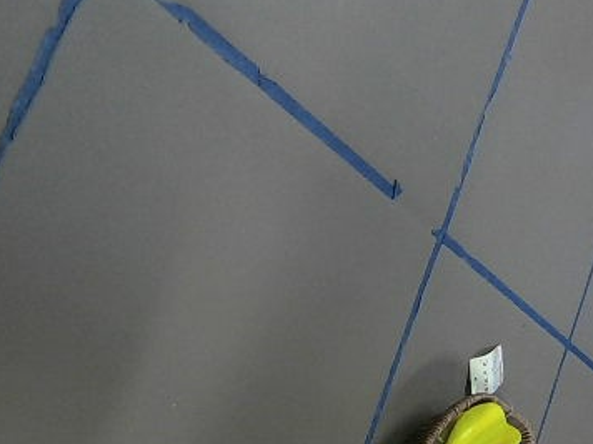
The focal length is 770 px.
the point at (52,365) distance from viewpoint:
0.381 m
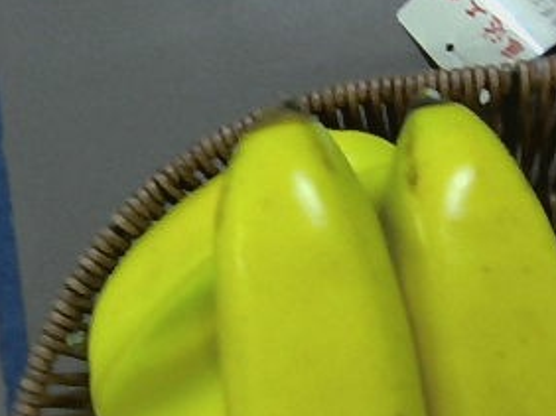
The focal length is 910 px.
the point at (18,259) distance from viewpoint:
0.294 m
